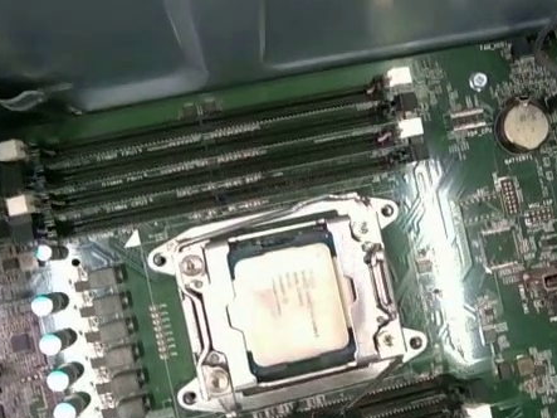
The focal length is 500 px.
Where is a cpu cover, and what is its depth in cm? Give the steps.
Pixel: (370, 292)
Endpoints: (188, 327), (390, 281)
Apparent size = √((390 − 188)² + (327 − 281)²) = 207 px
True size ≈ 8.2 cm
Distance = focal length × true size ÷ apparent size = 500 × 8.2 ÷ 207 = 19.8 cm
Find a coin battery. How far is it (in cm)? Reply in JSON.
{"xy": [521, 124], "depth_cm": 21.0}
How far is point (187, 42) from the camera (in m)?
0.16
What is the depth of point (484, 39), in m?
0.21
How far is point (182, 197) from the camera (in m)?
0.20
